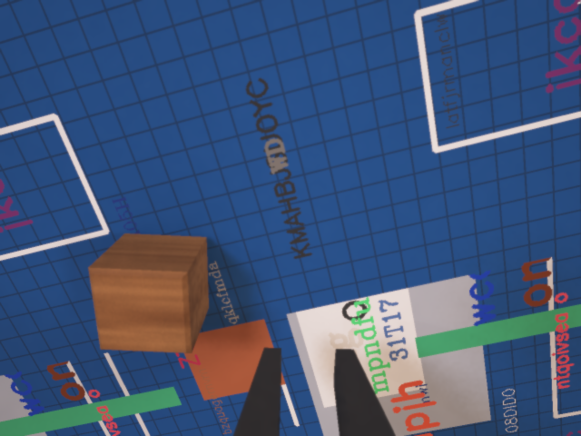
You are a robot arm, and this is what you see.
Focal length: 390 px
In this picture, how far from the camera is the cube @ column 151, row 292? About 11.1 centimeters.
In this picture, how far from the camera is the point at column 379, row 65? About 11.6 centimeters.
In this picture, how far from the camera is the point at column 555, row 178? About 12.7 centimeters.
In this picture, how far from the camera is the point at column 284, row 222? About 13.3 centimeters.
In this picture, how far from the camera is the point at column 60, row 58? About 11.6 centimeters.
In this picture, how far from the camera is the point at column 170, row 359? About 15.4 centimeters.
